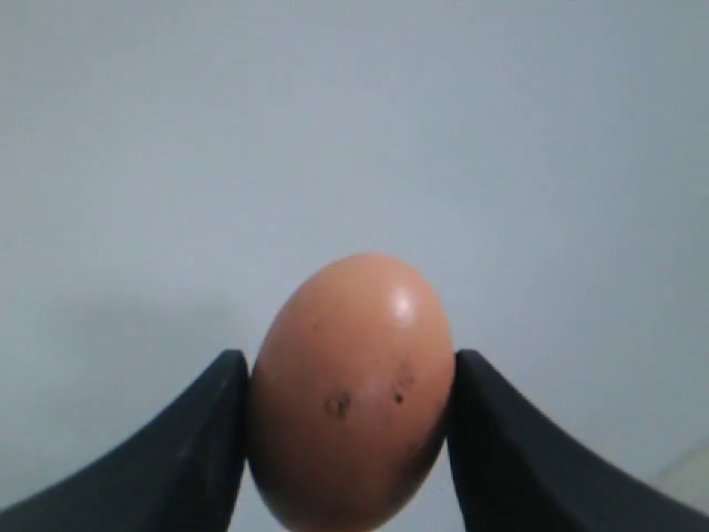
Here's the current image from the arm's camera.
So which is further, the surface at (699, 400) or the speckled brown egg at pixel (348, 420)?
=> The surface at (699, 400).
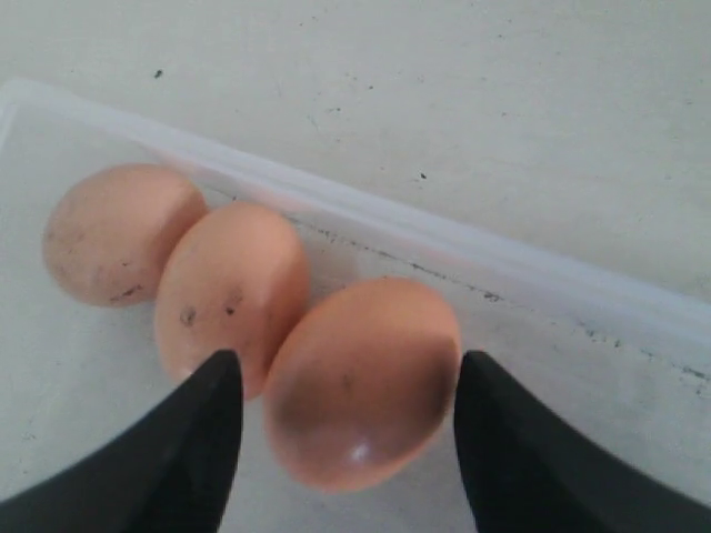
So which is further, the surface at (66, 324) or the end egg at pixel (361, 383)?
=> The surface at (66, 324).
